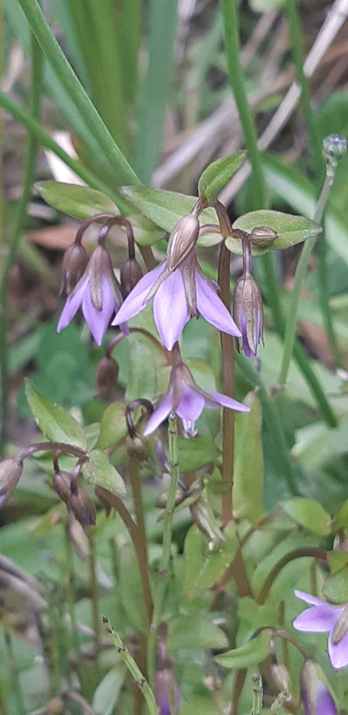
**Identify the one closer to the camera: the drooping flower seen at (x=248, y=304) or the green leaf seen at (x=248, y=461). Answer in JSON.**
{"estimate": "drooping flower"}

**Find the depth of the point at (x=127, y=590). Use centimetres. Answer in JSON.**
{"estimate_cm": 19.7}

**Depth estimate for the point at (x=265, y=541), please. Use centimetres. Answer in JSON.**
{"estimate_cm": 20.4}

